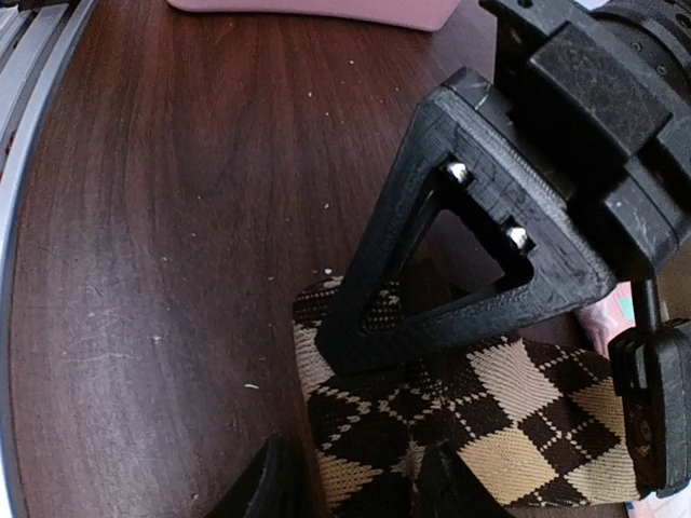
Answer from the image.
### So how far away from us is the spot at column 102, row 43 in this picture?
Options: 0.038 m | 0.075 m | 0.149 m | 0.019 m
0.149 m

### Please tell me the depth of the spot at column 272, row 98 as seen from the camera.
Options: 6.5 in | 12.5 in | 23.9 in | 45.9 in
6.5 in

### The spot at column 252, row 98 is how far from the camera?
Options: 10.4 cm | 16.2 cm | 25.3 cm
16.2 cm

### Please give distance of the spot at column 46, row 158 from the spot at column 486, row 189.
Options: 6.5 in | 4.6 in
6.5 in

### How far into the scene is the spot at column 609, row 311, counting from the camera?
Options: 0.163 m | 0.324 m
0.163 m

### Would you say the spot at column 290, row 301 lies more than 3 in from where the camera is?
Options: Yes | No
Yes

